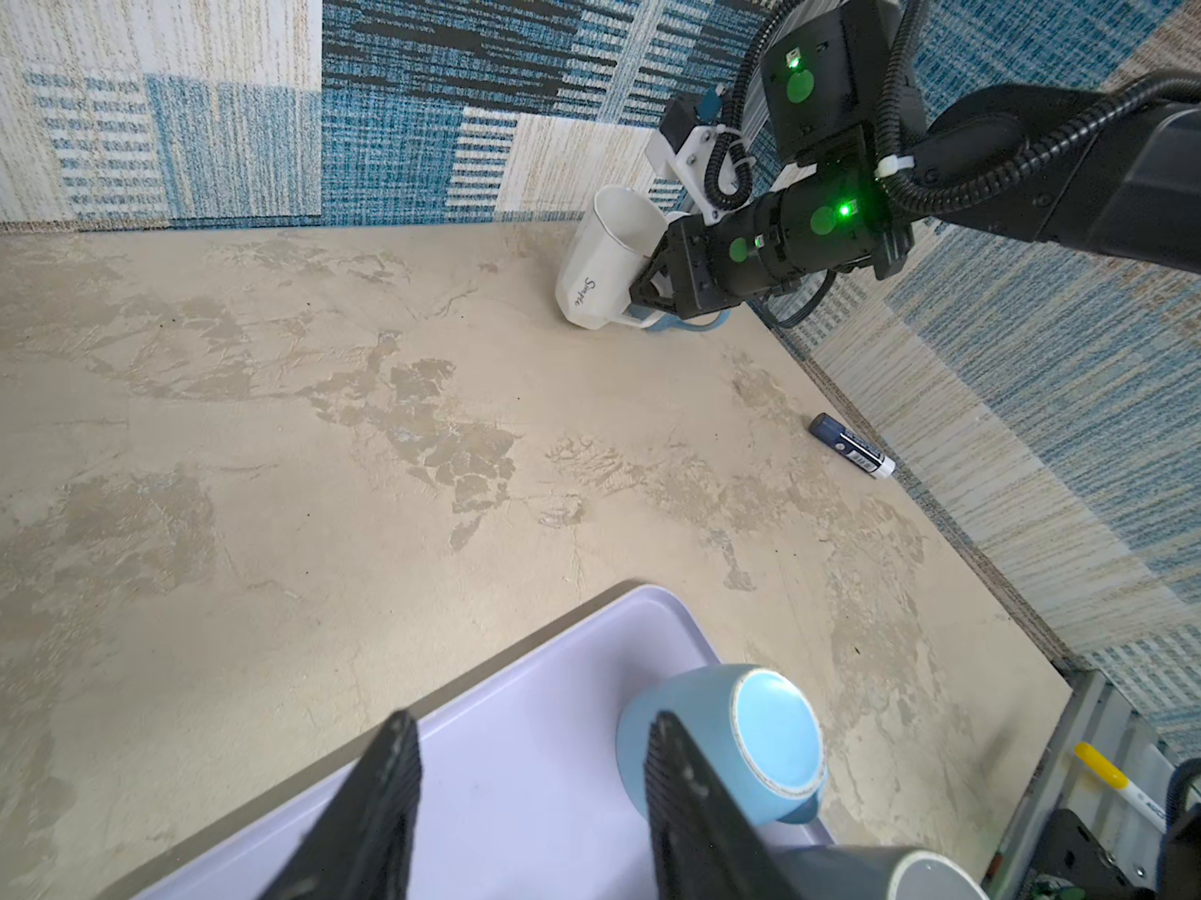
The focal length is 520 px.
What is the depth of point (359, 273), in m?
0.49
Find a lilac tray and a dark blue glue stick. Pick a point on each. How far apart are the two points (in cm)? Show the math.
Lilac tray: pixel (529, 835), depth ≈ 29.4 cm
Dark blue glue stick: pixel (826, 428), depth ≈ 59.6 cm
Offset across the image ≈ 40.6 cm
Depth offset = 59.6 − 29.4 = 30.2 cm
Total distance = √(offset across the image² + depth offset²) = √(40.6² + 30.2²) = 50.6 cm
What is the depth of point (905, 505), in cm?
59.7
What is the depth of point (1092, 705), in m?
0.52
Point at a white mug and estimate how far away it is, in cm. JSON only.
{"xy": [601, 241], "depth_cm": 47.0}
